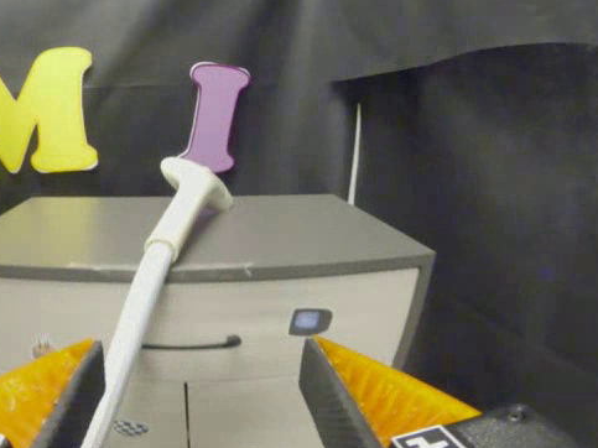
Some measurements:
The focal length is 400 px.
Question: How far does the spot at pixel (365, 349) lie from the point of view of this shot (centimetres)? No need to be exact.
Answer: 43 centimetres.

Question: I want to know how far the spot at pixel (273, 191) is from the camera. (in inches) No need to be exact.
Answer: 40 inches.

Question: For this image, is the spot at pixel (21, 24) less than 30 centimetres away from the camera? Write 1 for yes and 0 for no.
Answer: 0

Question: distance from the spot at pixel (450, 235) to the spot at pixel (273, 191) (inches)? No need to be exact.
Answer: 19 inches.

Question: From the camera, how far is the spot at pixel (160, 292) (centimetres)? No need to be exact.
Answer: 34 centimetres.

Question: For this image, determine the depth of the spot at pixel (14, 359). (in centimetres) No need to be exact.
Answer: 33 centimetres.

